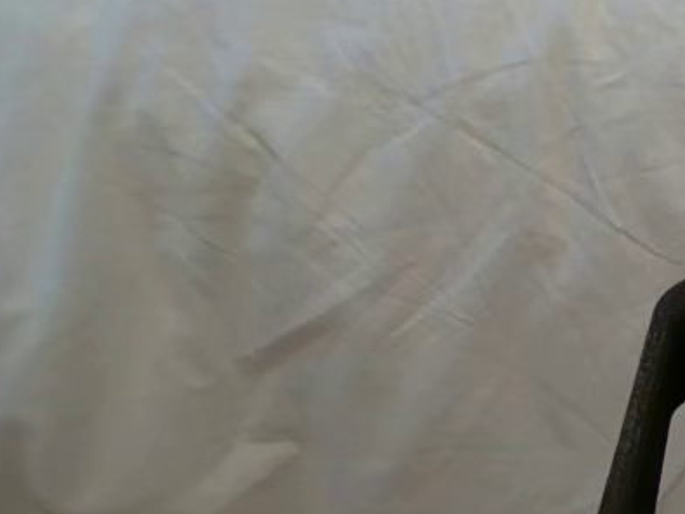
Pixel (x=182, y=507) and pixel (x=642, y=134) differ in depth, and the closer of them is pixel (x=642, y=134).
The distance from the camera to pixel (x=33, y=421) is 21.5 inches.
The depth of pixel (x=316, y=52) is 17.7 inches.
